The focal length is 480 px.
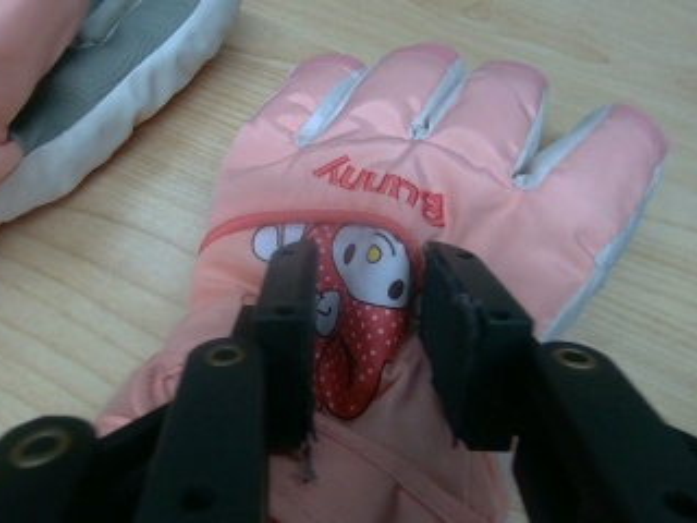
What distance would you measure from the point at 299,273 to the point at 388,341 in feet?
0.08

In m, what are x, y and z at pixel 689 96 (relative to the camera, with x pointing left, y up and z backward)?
(-0.139, 0.067, -0.200)

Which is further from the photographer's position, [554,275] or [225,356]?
[554,275]

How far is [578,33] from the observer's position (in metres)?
0.21

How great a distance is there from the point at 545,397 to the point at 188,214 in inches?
4.41

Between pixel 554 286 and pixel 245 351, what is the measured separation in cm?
7.4

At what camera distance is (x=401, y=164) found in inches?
4.60

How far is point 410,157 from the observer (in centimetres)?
11.9

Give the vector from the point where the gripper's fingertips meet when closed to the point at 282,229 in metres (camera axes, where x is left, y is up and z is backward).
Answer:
(0.018, 0.014, 0.003)

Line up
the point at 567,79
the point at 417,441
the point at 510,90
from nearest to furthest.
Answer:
the point at 417,441
the point at 510,90
the point at 567,79

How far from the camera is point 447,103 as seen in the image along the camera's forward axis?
0.14m

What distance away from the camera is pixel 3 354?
0.379 ft

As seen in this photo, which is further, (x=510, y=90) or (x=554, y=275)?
(x=510, y=90)

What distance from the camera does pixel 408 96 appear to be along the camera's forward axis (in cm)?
13.3

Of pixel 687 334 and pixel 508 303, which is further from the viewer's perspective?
pixel 687 334

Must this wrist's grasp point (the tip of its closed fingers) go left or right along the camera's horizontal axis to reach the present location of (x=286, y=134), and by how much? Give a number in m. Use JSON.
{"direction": "left", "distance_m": 0.020}

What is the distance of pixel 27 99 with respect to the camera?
114mm

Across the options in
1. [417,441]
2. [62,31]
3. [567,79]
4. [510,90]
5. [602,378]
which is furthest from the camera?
[567,79]

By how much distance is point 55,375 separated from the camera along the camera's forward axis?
11.5 centimetres

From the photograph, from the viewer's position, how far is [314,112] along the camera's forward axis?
13.2cm

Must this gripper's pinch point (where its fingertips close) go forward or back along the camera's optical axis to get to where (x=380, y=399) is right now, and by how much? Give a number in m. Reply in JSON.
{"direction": "back", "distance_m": 0.018}

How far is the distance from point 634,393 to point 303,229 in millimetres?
70

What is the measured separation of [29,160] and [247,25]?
101 mm

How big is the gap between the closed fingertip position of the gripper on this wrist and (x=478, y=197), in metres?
0.04

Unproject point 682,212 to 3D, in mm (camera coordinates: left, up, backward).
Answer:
(-118, 17, -172)

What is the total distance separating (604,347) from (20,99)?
17.2cm

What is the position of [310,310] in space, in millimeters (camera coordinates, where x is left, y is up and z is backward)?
(6, -8, -76)
